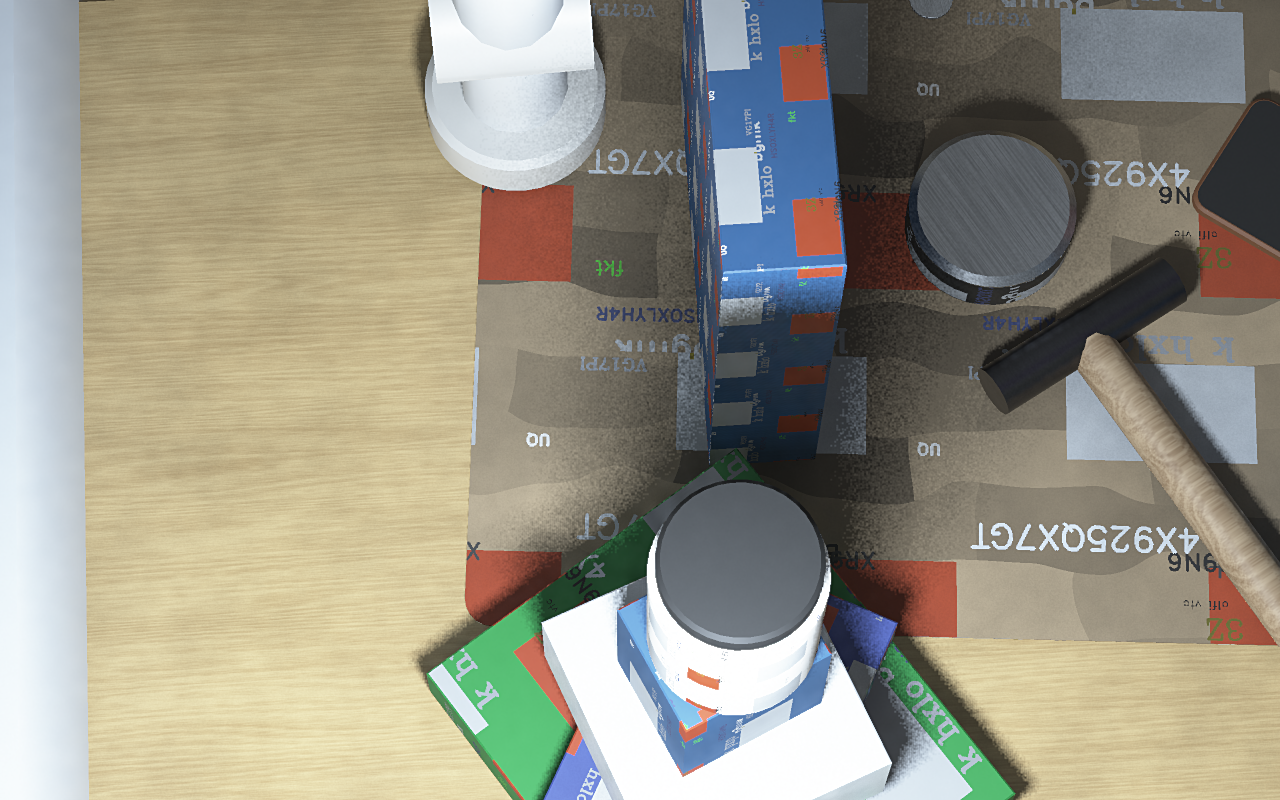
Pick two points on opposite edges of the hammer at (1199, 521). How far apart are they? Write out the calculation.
Real span: about 19.1 cm
Edge pixels: (1068, 313), (1273, 639)
Span in pixels = sqrt((1273 - 1068)^2 + (639 - 313)^2) = 385 px
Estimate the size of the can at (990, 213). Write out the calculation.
Real span: about 8.9 cm
Edge pixels: (973, 303), (1007, 132)
Span in pixels = sqrt((1007 - 973)^2 + (303 - 132)^2) = 174 px
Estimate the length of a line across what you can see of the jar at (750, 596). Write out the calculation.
Real span: about 7.2 cm
Edge pixels: (647, 595), (827, 598)
Span in pixels = sqrt((827 - 647)^2 + (598 - 595)^2) = 180 px
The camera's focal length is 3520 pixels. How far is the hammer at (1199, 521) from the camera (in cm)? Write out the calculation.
Depth = focal length * real span / span in pixels = 3520 * 19.1 / 385 = 174.6 cm
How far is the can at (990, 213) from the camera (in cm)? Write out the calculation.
Depth = focal length * real span / span in pixels = 3520 * 8.9 / 174 = 180.0 cm
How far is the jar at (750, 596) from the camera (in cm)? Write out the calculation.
Depth = focal length * real span / span in pixels = 3520 * 7.2 / 180 = 140.8 cm
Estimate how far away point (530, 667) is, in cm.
169.2
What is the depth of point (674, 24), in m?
1.84
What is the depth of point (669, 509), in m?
1.72
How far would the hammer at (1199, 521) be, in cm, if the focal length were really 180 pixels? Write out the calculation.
Depth = focal length * real span / span in pixels = 180 * 19.1 / 385 = 8.9 cm
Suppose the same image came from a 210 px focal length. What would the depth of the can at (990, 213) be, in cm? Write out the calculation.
Depth = focal length * real span / span in pixels = 210 * 8.9 / 174 = 10.7 cm
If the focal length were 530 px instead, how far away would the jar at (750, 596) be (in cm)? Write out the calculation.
Depth = focal length * real span / span in pixels = 530 * 7.2 / 180 = 21.2 cm
